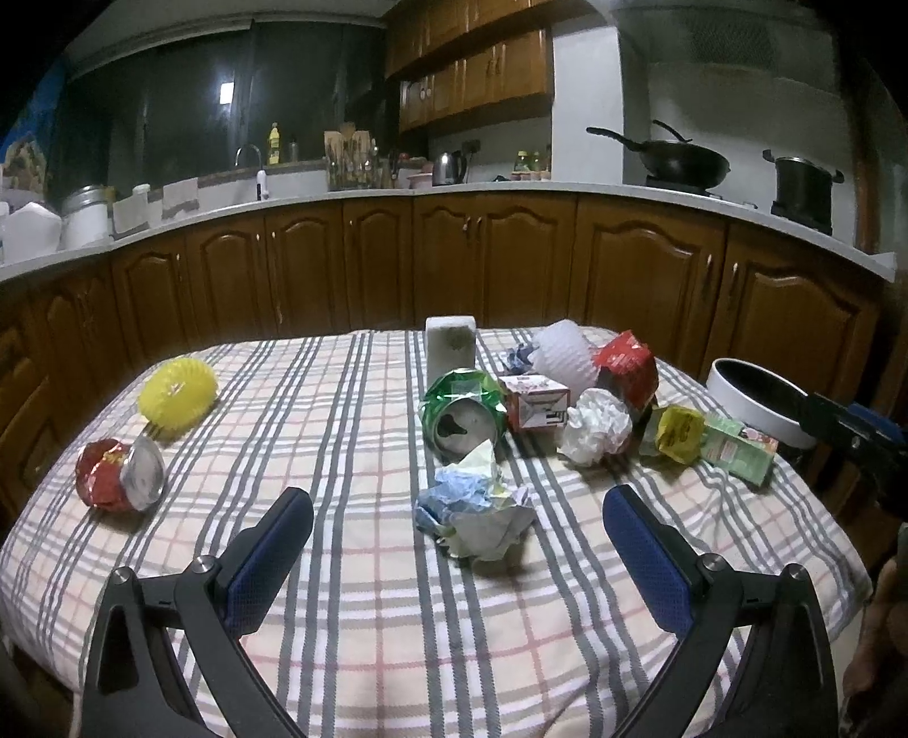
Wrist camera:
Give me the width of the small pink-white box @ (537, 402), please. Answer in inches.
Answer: 2.2 inches
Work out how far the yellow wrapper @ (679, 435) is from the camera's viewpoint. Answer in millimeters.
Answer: 288 millimeters
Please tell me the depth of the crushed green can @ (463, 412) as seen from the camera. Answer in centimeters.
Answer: 30.7 centimeters
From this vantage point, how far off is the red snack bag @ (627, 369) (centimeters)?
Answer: 29.8 centimeters
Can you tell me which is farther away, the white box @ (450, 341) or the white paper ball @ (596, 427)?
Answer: the white box
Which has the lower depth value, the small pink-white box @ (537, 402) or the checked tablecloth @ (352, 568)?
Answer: the checked tablecloth
